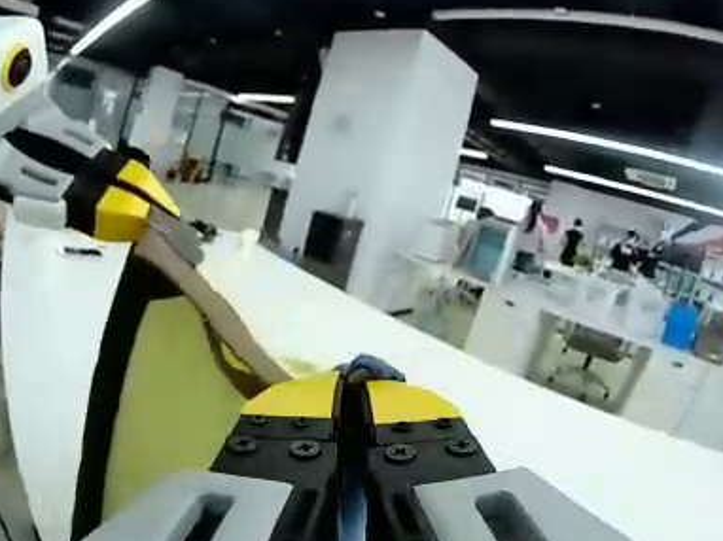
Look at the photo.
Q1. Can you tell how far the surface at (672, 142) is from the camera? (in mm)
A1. 3462 mm

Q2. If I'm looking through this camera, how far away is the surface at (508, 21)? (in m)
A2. 2.492 m

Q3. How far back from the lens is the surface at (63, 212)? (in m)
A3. 0.173 m

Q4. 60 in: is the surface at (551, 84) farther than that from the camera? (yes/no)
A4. Yes

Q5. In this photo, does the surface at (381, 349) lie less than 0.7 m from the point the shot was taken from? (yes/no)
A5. No

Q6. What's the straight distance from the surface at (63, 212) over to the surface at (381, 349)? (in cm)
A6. 100.5 cm

